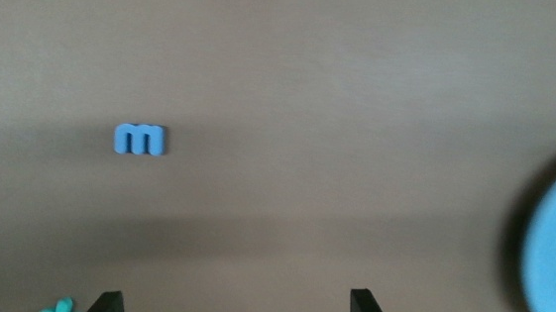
How far is the sky blue plate at (x=551, y=243) from the end of the gripper fingers? [cm] Roughly is fine.
29 cm.
